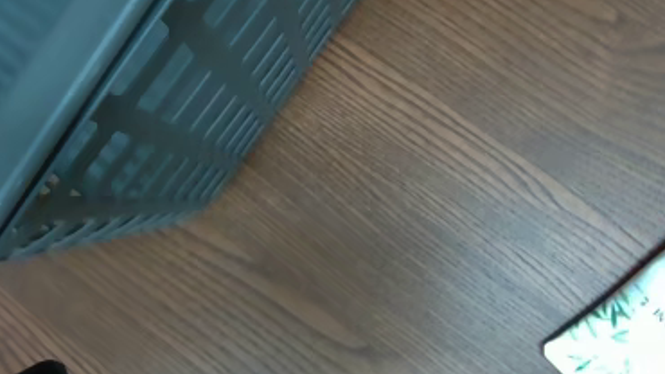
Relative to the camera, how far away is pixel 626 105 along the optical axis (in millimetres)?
384

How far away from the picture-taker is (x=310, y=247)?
15.81 inches

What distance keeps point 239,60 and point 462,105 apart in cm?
19.4

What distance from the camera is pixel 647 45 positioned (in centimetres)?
38.6

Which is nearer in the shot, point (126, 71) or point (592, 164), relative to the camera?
point (126, 71)

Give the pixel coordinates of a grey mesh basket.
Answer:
[63,63]

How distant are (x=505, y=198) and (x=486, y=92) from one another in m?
0.074

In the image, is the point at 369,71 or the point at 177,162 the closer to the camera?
the point at 177,162

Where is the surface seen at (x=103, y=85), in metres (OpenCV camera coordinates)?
(-0.059, -0.026, 0.154)

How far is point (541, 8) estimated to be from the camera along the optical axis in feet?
1.306

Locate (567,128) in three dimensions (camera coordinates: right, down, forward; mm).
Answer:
(160, -40, 387)

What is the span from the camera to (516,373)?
37.5 cm

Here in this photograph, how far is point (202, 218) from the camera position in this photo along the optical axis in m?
0.412

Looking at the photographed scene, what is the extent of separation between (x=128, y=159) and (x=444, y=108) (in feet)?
0.792

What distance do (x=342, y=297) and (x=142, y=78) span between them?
0.810ft

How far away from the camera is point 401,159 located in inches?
15.73

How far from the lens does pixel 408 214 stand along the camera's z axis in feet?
1.295

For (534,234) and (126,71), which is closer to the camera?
(126,71)
